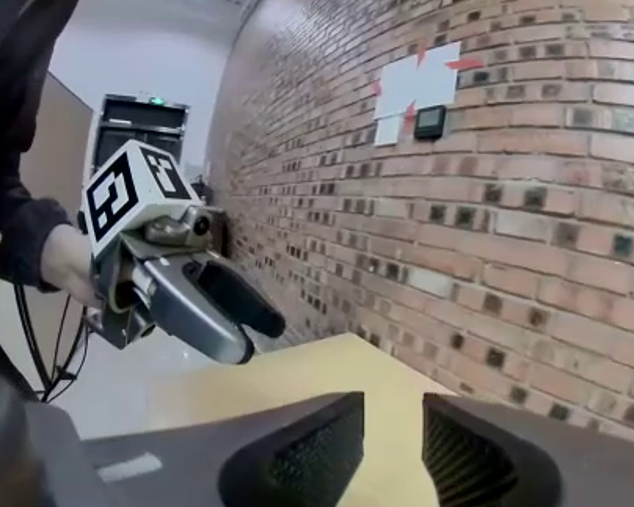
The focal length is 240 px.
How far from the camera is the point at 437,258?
20.23 inches

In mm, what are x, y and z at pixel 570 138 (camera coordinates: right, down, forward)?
(441, -234, 260)

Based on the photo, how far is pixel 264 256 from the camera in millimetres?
1524

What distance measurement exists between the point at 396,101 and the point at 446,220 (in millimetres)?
420

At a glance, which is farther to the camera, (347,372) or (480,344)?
(347,372)

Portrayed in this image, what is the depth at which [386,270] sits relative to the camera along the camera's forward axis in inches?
25.83

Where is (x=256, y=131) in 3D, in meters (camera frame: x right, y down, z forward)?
(-0.489, -0.926, 1.796)

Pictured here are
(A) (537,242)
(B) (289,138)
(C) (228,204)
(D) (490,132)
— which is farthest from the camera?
(C) (228,204)

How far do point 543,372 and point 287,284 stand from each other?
1107 mm

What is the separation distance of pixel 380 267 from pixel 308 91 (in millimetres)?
1004

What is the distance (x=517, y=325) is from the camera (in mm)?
341

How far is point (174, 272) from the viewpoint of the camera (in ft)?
0.556

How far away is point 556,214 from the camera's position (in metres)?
0.290

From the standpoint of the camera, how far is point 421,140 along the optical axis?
562mm

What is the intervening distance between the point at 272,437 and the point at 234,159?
2601mm

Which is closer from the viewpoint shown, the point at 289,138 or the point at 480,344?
the point at 480,344

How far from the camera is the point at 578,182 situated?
253 mm

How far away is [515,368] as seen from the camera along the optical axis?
332 millimetres

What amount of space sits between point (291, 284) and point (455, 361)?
870 millimetres

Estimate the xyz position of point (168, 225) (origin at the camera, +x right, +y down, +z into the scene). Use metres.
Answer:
(-0.117, -0.023, 0.184)

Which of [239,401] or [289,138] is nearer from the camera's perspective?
[239,401]

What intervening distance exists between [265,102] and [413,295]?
1.771 m

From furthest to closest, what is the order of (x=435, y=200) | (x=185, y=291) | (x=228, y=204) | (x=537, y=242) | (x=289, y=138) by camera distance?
(x=228, y=204) > (x=289, y=138) > (x=435, y=200) > (x=537, y=242) > (x=185, y=291)
